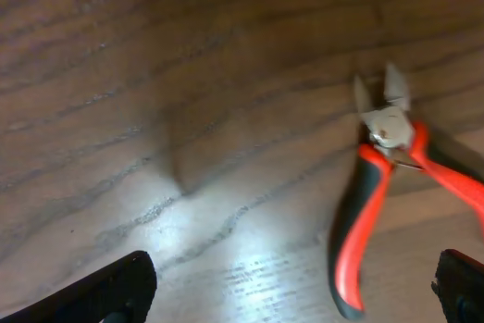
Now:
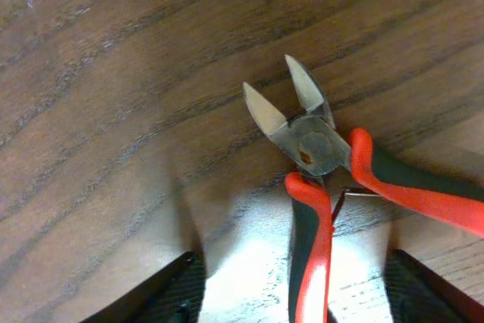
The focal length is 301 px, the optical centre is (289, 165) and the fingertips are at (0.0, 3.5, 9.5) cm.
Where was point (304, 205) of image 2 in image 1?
[372, 165]
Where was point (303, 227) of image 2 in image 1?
[365, 177]
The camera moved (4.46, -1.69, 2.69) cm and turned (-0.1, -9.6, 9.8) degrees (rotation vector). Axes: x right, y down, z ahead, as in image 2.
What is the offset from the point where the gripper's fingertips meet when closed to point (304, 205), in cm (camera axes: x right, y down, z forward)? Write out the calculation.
Same point in image 1: (372, 165)
Lens distortion: small
Corrected for the turn = (372, 165) rotated by (0.1, 9.6, -9.8) degrees = (428, 145)
Shift in x = 428 − 304 = 124 px
Pixels from centre = 428 − 289 = 139 px
Depth = (focal length × move right − pixels from centre × move ahead) / shift = (301 × 4.46 − 139 × 2.69) / 124 = (1342.46 − 373.91) / 124 = 968.55 / 124 = 7.8 cm
Right of the camera = (x − centre x) × depth / focal length = (304 − 289) × 7.8 / 301 = 0.4 cm
Down from the camera = (y − centre y) × depth / focal length = (205 − 165) × 7.8 / 301 = 1.0 cm
From the fingertips = (right, down, depth) − fingertips = (0.4, 1.0, 7.8) − (0.0, 3.5, 9.5) = (0.4, -2.5, -1.7) cm
If I closed now, would that point be between the fingertips? no
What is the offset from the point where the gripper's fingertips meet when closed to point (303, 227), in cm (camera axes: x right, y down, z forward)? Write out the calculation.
Same point in image 1: (365, 177)
Lens distortion: small
Corrected for the turn = (365, 177) rotated by (0.1, 9.6, -9.8) degrees = (422, 159)
Shift in x = 422 − 303 = 119 px
Pixels from centre = 422 − 289 = 133 px
Depth = (focal length × move right − pixels from centre × move ahead) / shift = (301 × 4.46 − 133 × 2.69) / 119 = (1342.46 − 357.77) / 119 = 984.69 / 119 = 8.3 cm
Right of the camera = (x − centre x) × depth / focal length = (303 − 289) × 8.3 / 301 = 0.4 cm
Down from the camera = (y − centre y) × depth / focal length = (227 − 165) × 8.3 / 301 = 1.7 cm
From the fingertips = (right, down, depth) − fingertips = (0.4, 1.7, 8.3) − (0.0, 3.5, 9.5) = (0.4, -1.8, -1.2) cm
If I closed now, would that point be between the fingertips? no
